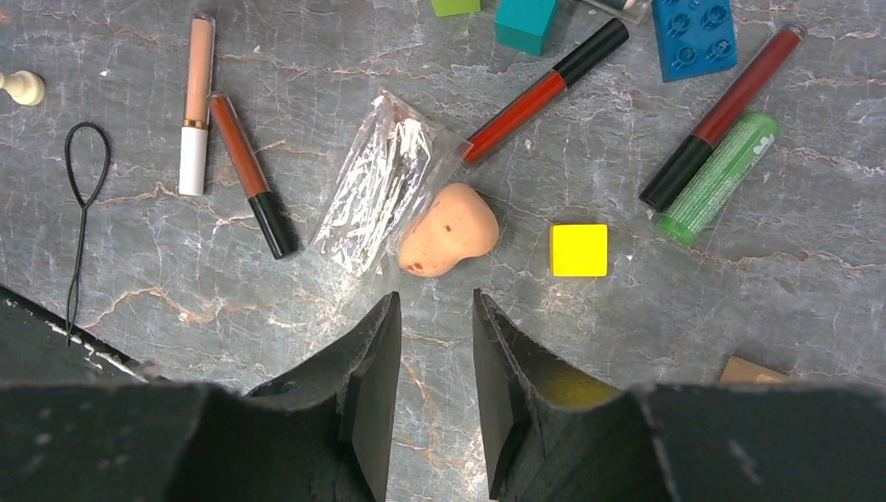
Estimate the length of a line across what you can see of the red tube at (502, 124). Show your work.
Actual span ≈ 6.1 cm
Endpoints: (466, 155), (561, 77)
Apparent span = √((561 - 466)² + (155 - 77)²) = 123 px
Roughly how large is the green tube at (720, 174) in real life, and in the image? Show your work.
Actual span ≈ 7.0 cm
Endpoints: (671, 237), (768, 115)
Apparent span = √((768 - 671)² + (237 - 115)²) = 156 px
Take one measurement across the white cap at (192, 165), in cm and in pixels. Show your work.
Actual span ≈ 3.9 cm
Endpoints: (190, 195), (195, 128)
Apparent span = √((195 - 190)² + (195 - 128)²) = 67 px
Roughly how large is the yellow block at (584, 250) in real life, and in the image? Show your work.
Actual span ≈ 2.6 cm
Endpoints: (551, 250), (607, 250)
Apparent span = 607 - 551 = 56 px
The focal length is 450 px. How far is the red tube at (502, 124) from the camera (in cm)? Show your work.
Depth = focal length · actual span / apparent span = 450 · 6.1 / 123 = 22.3 cm
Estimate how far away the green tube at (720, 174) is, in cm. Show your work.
Depth = focal length · actual span / apparent span = 450 · 7.0 / 156 = 20.2 cm
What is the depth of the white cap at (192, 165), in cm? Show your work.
Depth = focal length · actual span / apparent span = 450 · 3.9 / 67 = 26.2 cm
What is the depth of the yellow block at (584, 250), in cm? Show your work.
Depth = focal length · actual span / apparent span = 450 · 2.6 / 56 = 20.9 cm
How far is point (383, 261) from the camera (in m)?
0.25
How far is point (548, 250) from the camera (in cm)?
24.3
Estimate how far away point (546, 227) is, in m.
0.24
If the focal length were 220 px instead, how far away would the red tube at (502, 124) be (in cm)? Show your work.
Depth = focal length · actual span / apparent span = 220 · 6.1 / 123 = 10.9 cm
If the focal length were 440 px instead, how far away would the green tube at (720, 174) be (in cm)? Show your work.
Depth = focal length · actual span / apparent span = 440 · 7.0 / 156 = 19.7 cm
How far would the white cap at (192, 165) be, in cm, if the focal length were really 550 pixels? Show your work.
Depth = focal length · actual span / apparent span = 550 · 3.9 / 67 = 32.0 cm
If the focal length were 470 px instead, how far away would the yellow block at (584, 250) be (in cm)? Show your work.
Depth = focal length · actual span / apparent span = 470 · 2.6 / 56 = 21.8 cm
